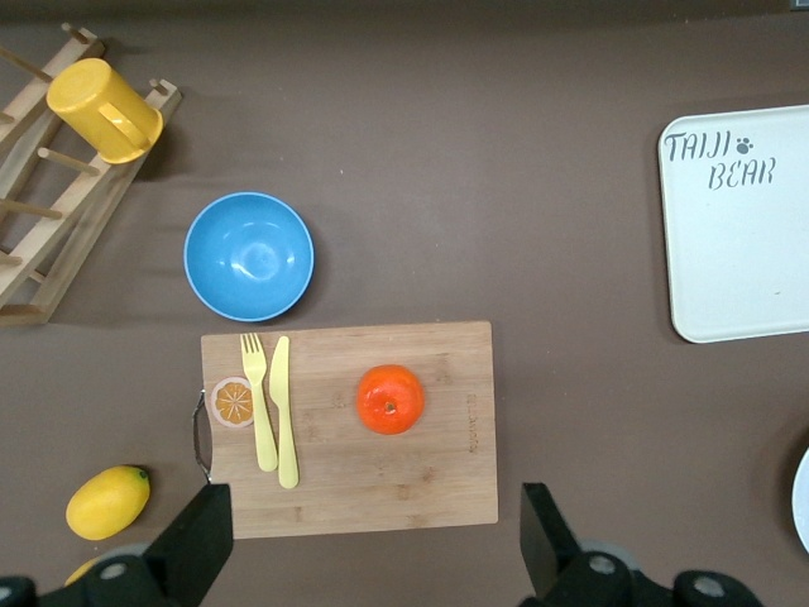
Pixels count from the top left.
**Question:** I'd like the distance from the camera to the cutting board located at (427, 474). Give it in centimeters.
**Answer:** 56.4

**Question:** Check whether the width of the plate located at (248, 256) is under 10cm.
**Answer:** nope

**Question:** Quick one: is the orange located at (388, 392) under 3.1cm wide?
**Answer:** nope

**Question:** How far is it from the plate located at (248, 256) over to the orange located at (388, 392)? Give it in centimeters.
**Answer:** 22.1

